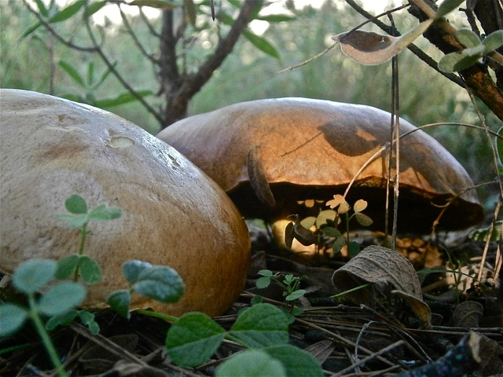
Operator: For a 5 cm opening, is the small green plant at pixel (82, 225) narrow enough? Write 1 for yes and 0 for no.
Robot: 1
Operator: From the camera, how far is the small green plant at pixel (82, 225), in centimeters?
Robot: 21.0 cm
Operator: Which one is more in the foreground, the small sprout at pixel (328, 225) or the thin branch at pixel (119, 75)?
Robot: the small sprout
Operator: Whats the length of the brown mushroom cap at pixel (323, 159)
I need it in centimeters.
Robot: 12.4 cm
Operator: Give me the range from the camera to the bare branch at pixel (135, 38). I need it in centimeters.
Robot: 41.8 cm
